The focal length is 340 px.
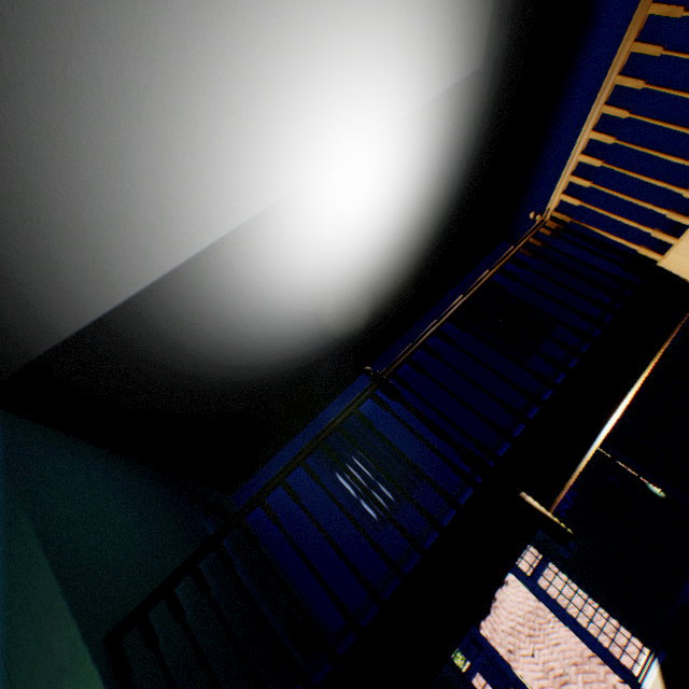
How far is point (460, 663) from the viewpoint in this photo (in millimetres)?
11680

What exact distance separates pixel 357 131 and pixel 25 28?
284 cm

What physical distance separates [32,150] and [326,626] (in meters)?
7.28

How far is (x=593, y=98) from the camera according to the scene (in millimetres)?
6520

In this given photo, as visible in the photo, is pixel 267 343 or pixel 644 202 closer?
pixel 644 202

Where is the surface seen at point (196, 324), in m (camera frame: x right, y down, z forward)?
(-1.66, -0.22, 3.86)

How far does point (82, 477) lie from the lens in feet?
10.4

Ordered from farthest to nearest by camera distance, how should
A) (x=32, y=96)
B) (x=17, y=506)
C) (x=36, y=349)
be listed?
(x=36, y=349) > (x=17, y=506) > (x=32, y=96)

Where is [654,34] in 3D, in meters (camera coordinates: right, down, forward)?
(4.92, -4.92, 5.47)

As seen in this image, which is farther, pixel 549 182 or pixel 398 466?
pixel 549 182

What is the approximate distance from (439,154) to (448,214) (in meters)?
1.53

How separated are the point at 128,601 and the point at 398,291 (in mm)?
6058

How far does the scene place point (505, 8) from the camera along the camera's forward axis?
4379 mm

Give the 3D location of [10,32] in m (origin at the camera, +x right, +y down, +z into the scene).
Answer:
(-1.77, -1.65, 1.83)

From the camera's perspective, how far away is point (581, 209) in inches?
313

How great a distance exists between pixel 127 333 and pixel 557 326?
28.4 ft

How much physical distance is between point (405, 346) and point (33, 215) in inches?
287

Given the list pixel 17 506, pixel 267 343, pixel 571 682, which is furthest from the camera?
pixel 571 682

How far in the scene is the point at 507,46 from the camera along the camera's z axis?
16.0ft

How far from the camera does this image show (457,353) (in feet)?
27.3

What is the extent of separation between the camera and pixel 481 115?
543 centimetres

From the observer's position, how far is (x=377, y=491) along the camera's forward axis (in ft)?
22.2

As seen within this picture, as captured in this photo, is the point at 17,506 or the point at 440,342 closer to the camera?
the point at 17,506
